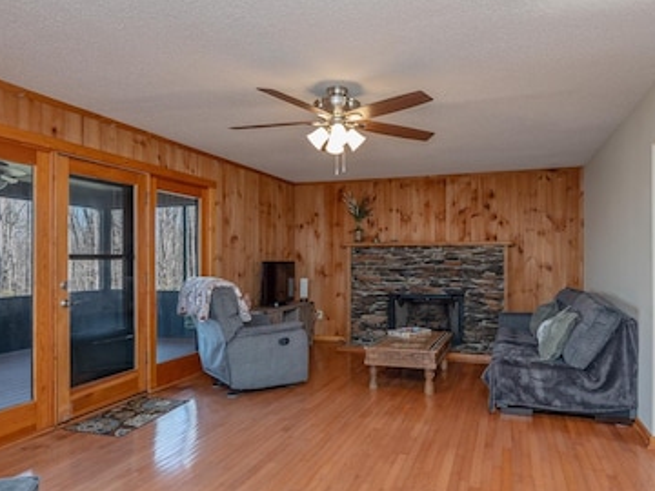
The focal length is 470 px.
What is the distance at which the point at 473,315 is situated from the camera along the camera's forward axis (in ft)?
19.7

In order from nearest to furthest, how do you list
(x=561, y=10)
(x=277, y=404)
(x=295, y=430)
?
(x=561, y=10), (x=295, y=430), (x=277, y=404)

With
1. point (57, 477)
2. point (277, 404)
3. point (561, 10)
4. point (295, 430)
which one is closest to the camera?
point (561, 10)

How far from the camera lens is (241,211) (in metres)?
6.01

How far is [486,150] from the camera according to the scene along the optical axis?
4.81 meters

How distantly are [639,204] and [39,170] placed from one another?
4.37m

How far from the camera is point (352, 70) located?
284cm

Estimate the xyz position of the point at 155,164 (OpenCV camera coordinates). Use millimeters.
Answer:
(-1596, -760, 4645)

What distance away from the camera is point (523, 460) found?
277cm

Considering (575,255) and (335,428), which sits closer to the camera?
(335,428)

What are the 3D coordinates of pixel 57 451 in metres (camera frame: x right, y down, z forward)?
(-1.75, 1.36, 3.24)

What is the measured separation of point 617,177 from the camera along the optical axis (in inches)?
153

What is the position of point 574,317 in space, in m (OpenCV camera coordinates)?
(2.08, 0.60, 3.71)

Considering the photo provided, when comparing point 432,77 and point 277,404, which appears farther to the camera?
point 277,404

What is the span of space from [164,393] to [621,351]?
3.97 metres

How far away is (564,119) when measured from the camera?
368cm

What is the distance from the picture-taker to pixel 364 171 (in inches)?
244

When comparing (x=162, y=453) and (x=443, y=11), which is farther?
(x=162, y=453)

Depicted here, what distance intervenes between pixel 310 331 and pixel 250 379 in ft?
8.10

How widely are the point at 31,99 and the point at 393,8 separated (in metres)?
2.75

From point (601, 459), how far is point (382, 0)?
293 centimetres

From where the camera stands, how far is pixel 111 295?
4305 millimetres

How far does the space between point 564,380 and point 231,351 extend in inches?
114
